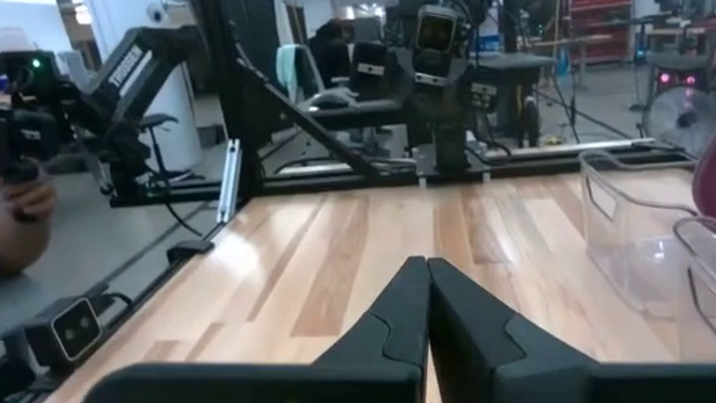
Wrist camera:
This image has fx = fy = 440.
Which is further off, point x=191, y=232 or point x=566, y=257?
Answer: point x=191, y=232
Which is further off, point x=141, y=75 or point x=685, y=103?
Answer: point x=685, y=103
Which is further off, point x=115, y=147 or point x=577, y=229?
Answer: point x=115, y=147
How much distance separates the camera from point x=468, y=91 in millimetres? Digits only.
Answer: 542
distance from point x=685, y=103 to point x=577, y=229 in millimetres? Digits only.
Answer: 3297
